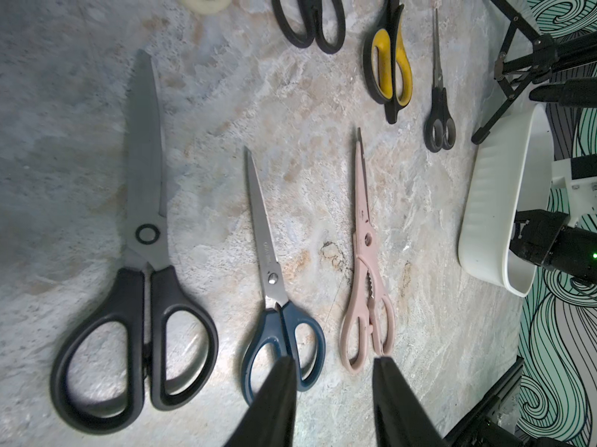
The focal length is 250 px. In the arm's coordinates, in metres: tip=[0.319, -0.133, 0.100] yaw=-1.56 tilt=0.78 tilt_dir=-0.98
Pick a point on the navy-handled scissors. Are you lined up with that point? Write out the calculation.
Navy-handled scissors: at (281, 319)
Where the gripper would land if it went straight down: (245, 300)
Gap right in the image ≈ 0.024 m
Gap up in the image ≈ -0.016 m
Image right, in the arm's axes = (cos(yaw), sin(yaw)) = (cos(-1.56), sin(-1.56)) = (0.011, -1.000)
Image up, in the arm's axes = (-sin(yaw), cos(yaw)) = (1.000, 0.011)
Move = gap right × image right + gap up × image up = 0.024 × (0.011, -1.000) + (-0.016) × (1.000, 0.011) = (-0.016, -0.024) m
New position = tip + move = (0.319, -0.133) + (-0.016, -0.024) = (0.303, -0.157) m
Length of the move = √((-0.016)² + (-0.024)²) = 0.029 m
Lined up (within 0.02 m)? 0.029 ≥ 0.02, so no
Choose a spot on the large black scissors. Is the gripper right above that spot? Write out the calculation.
Large black scissors: at (313, 25)
Where the gripper would land if it went straight down: (245, 300)
Gap right in the image ≈ 0.047 m
Gap up in the image ≈ 0.176 m
Image right, in the arm's axes = (cos(yaw), sin(yaw)) = (cos(-1.56), sin(-1.56)) = (0.011, -1.000)
Image up, in the arm's axes = (-sin(yaw), cos(yaw)) = (1.000, 0.011)
Move = gap right × image right + gap up × image up = 0.047 × (0.011, -1.000) + 0.176 × (1.000, 0.011) = (0.177, -0.045) m
New position = tip + move = (0.319, -0.133) + (0.177, -0.045) = (0.496, -0.178) m
Length of the move = √(0.177² + (-0.045)²) = 0.183 m
Lined up (within 0.02 m)? 0.183 ≥ 0.02, so no
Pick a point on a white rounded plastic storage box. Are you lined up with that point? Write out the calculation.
White rounded plastic storage box: at (509, 185)
Where the gripper would land if it went straight down: (245, 300)
Gap right in the image ≈ 0.317 m
Gap up in the image ≈ 0.085 m
Image right, in the arm's axes = (cos(yaw), sin(yaw)) = (cos(-1.56), sin(-1.56)) = (0.011, -1.000)
Image up, in the arm's axes = (-sin(yaw), cos(yaw)) = (1.000, 0.011)
Move = gap right × image right + gap up × image up = 0.317 × (0.011, -1.000) + 0.085 × (1.000, 0.011) = (0.088, -0.316) m
New position = tip + move = (0.319, -0.133) + (0.088, -0.316) = (0.407, -0.449) m
Length of the move = √(0.088² + (-0.316)²) = 0.328 m
Lined up (within 0.02 m)? 0.328 ≥ 0.02, so no
